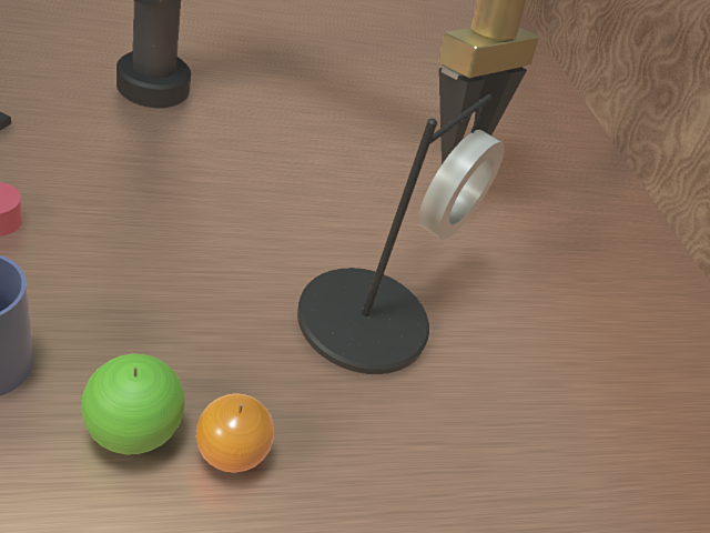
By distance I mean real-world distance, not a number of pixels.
1. Say how far pixel (185, 77) is from pixel (134, 433).
0.553 m
2. Compare pixel (320, 340) with pixel (134, 433): which one is closer to the camera?
pixel (134, 433)
3. How much distance separates the camera from pixel (107, 371)?
0.587 m
